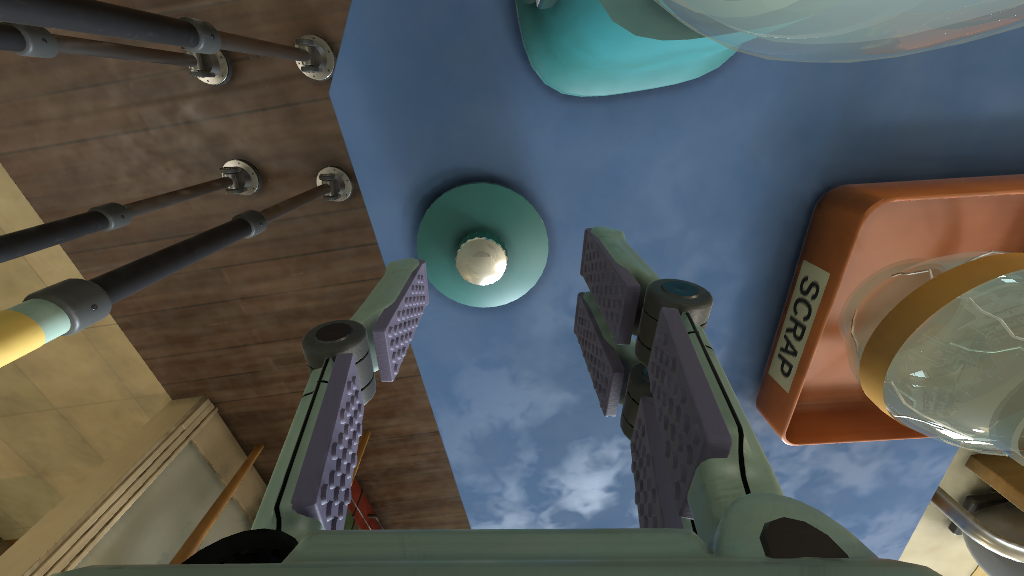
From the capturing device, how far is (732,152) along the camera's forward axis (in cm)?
24.0

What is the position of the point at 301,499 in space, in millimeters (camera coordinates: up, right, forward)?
(-32, -31, 56)

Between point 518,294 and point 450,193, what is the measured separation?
0.272 ft

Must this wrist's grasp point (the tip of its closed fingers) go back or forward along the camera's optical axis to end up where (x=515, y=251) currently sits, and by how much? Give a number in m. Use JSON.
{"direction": "forward", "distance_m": 0.117}

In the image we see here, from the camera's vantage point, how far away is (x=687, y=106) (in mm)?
227

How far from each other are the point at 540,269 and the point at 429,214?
8.2 cm

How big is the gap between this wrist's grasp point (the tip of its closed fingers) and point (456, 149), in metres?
0.14

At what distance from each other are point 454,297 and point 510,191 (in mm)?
84

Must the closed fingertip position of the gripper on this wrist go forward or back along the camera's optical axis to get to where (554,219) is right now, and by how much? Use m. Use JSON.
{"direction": "forward", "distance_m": 0.126}

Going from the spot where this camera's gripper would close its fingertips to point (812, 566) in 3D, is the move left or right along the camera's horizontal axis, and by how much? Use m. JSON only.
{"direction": "right", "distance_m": 0.031}

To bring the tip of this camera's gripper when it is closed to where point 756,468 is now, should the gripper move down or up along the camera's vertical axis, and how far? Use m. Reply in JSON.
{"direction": "down", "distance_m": 0.020}

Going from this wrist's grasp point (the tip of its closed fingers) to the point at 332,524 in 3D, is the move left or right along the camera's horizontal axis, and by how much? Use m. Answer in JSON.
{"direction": "left", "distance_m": 0.027}

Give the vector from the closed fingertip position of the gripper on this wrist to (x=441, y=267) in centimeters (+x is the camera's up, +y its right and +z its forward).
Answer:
(1.9, -4.4, 12.1)

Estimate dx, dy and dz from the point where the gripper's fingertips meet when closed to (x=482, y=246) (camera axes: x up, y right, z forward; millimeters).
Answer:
(30, -15, 96)

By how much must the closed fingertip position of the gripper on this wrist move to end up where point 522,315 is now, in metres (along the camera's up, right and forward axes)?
(-0.016, 0.011, 0.159)

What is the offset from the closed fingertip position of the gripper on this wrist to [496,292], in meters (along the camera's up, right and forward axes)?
(0.002, -0.008, 0.131)

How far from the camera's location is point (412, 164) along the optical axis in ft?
0.78

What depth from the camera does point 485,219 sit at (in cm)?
23.7

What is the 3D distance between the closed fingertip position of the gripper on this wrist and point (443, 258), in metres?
0.13

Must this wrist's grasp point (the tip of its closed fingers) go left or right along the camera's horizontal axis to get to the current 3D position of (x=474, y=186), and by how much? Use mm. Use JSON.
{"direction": "left", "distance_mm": 20}
